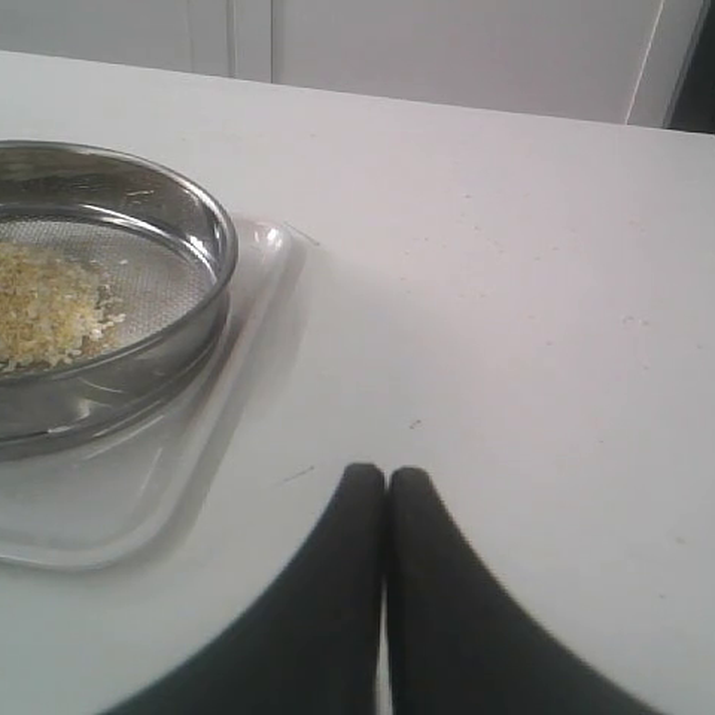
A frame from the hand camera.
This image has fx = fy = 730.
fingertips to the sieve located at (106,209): 36 centimeters
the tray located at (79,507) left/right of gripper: Left
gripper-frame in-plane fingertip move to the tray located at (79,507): 12 centimeters to the left, 10 centimeters down
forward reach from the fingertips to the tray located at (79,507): 15 centimeters
